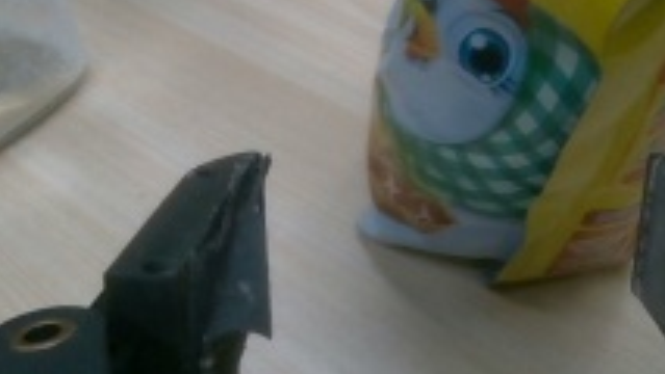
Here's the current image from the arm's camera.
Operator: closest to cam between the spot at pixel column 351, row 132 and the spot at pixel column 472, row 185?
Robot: spot at pixel column 472, row 185
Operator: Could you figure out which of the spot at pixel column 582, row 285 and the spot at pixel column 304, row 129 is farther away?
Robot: spot at pixel column 304, row 129
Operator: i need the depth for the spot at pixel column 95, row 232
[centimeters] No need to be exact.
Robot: 20
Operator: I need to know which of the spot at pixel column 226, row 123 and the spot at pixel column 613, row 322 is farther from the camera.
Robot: spot at pixel column 226, row 123
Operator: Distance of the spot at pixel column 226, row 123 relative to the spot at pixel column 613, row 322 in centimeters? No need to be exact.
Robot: 13
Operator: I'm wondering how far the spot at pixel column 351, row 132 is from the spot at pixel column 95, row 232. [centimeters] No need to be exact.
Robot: 8
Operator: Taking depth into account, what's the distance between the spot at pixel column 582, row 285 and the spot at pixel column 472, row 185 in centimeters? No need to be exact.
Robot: 6
